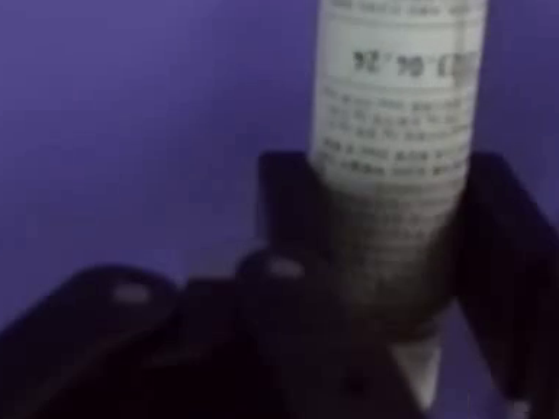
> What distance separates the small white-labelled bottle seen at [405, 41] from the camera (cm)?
It's 14.8 cm away.
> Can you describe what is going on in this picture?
A dark gripper is positioned around a cylindrical item wrapped in a pale label covered with small printed text. The background is a plain purple-blue surface. The picture is dim and blurry, so most of the print can't be read.
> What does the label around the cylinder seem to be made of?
It looks like printed paper or thin plastic film.
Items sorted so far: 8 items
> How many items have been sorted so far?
8 items
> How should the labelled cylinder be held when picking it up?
Grip it gently but firmly around its sides so it doesn't roll or slip.
